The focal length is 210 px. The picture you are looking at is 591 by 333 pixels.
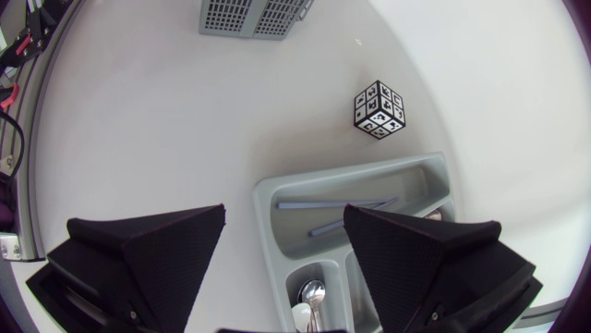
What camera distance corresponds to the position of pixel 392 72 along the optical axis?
0.447 m

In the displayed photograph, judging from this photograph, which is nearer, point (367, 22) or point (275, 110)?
point (275, 110)

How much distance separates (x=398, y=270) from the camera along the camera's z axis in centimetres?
6.2

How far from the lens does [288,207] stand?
0.738ft

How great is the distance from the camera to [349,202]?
26.8 centimetres

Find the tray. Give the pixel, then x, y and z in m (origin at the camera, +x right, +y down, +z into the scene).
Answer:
[265, 199], at (-0.020, 0.040, 0.191)

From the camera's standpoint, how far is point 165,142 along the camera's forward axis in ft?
0.649

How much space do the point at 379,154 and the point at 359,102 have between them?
0.092 metres

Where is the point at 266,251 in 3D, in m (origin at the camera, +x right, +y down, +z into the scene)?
(-0.019, 0.087, 0.178)

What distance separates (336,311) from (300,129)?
0.760ft

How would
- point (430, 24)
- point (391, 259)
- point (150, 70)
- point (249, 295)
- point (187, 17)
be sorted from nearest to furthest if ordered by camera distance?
point (391, 259) < point (249, 295) < point (150, 70) < point (187, 17) < point (430, 24)

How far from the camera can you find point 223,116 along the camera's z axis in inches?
9.25

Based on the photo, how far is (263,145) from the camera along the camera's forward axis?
244mm

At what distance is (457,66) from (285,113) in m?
0.567

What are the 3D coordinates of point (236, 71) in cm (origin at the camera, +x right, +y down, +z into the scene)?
(-6.7, -11.3, 26.1)

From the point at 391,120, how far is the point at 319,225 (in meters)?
0.183

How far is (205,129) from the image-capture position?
221mm

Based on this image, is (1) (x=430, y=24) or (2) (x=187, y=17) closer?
(2) (x=187, y=17)
